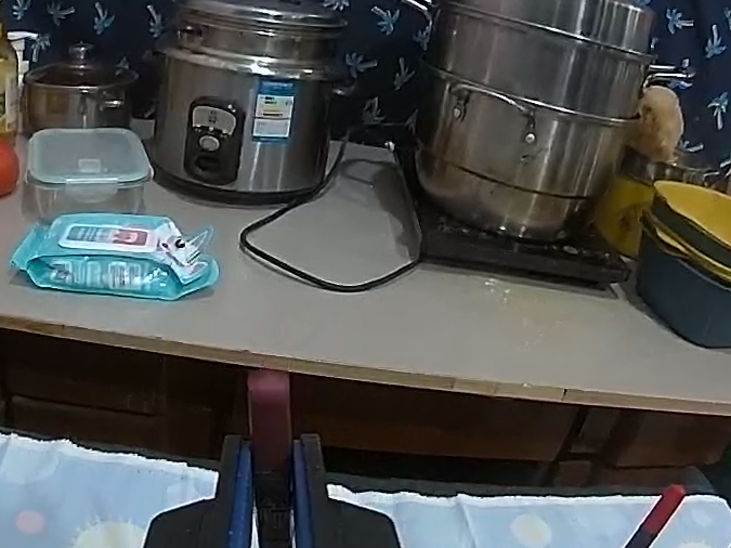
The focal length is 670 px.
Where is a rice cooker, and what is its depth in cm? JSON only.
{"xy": [248, 59], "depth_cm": 77.0}
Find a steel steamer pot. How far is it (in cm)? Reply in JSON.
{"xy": [537, 64], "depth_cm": 66.8}
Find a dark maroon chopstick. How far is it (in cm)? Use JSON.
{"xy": [669, 498], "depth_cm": 21.3}
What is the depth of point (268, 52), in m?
0.775
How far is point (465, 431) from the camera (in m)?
0.740
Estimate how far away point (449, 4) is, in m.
0.723
